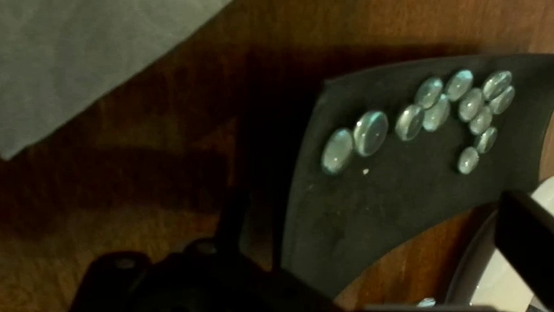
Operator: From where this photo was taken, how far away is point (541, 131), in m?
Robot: about 0.310 meters
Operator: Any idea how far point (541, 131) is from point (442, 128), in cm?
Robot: about 10.9 centimeters
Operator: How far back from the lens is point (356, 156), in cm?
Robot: about 19.6 centimeters
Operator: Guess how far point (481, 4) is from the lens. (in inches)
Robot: about 10.0 inches
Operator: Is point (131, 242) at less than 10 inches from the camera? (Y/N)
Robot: Y
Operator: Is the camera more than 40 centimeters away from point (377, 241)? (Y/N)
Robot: N
